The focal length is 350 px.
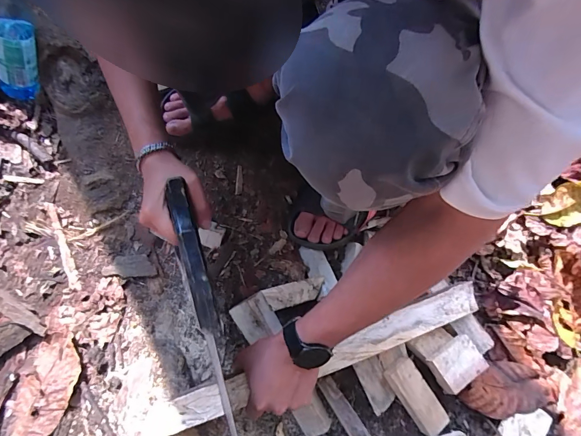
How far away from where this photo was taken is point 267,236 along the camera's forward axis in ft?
1.987

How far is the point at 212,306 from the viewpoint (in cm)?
36.3

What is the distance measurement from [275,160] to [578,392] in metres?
0.594

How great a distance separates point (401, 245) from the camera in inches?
13.35

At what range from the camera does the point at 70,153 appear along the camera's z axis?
57.0cm

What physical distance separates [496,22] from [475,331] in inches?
20.43

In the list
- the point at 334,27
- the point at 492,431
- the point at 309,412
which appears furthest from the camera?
the point at 492,431

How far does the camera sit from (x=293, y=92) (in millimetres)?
220

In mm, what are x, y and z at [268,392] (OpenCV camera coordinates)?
(-29, 211, 426)

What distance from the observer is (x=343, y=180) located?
0.235 metres

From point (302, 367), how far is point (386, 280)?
0.173 meters

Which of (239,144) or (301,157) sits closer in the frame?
(301,157)

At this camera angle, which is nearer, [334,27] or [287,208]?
[334,27]

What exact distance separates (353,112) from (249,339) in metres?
0.417

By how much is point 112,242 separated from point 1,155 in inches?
10.10

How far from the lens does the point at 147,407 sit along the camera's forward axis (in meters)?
0.437

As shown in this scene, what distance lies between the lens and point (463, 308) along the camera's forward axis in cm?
58.3

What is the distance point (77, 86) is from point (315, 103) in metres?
0.532

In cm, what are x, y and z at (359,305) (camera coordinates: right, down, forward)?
(6.9, 9.1, 38.0)

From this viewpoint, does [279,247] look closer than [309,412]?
No

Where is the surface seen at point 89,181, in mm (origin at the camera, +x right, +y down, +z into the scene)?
(-334, -61, 550)

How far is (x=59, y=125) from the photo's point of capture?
0.565m

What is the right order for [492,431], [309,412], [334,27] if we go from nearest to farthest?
[334,27], [309,412], [492,431]
